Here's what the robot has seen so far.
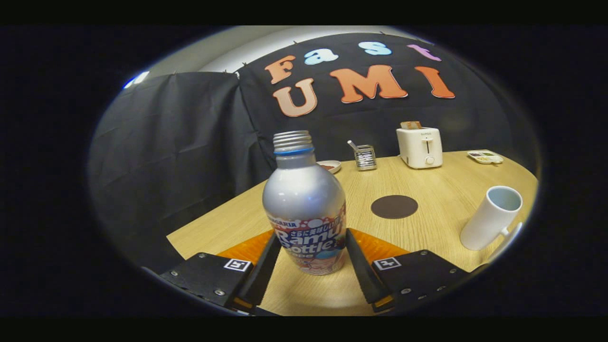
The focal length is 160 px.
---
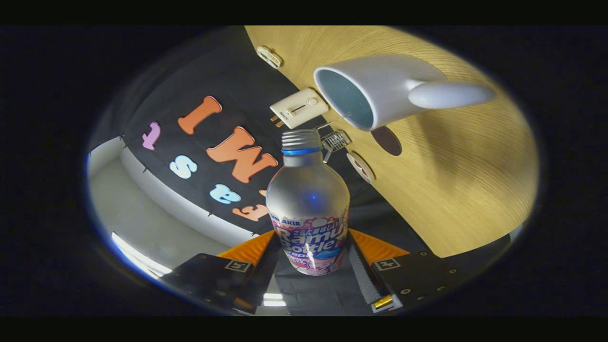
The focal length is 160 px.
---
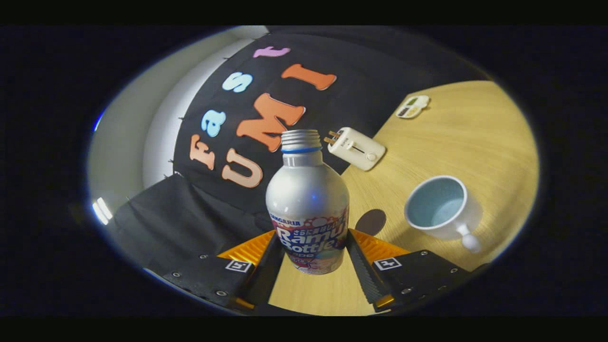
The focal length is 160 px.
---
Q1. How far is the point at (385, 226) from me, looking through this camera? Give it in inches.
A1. 11.7 inches

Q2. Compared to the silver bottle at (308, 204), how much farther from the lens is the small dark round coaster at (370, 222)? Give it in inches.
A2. 10.0 inches

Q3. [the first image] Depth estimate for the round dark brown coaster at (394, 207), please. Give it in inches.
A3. 11.8 inches

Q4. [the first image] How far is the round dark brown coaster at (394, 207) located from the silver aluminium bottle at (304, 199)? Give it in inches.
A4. 11.2 inches

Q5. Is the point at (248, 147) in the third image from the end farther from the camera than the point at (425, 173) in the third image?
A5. Yes

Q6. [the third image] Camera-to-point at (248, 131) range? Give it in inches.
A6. 36.2 inches

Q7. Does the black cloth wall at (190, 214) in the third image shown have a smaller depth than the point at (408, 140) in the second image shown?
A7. No

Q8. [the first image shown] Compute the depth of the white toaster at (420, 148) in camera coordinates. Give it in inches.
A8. 16.6 inches

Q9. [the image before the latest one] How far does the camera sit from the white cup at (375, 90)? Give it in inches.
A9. 2.9 inches

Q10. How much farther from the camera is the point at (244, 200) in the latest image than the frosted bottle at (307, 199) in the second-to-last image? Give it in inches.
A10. 48.1 inches

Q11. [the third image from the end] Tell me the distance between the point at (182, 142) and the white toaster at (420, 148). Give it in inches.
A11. 50.8 inches

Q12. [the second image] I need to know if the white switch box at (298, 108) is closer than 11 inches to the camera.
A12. No

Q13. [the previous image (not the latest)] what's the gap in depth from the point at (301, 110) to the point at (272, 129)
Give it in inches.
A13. 14.3 inches

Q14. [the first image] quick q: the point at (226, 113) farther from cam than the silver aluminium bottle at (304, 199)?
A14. Yes

